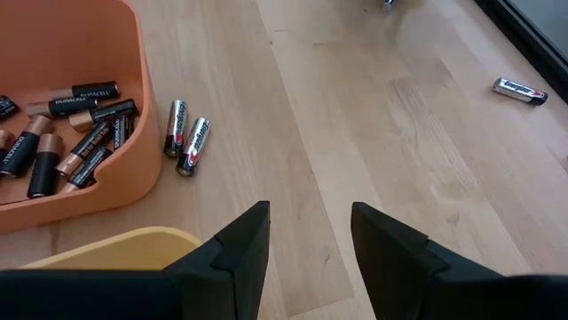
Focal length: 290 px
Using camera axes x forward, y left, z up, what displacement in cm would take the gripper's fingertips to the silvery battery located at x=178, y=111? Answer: [13.1, 10.1, 6.0]
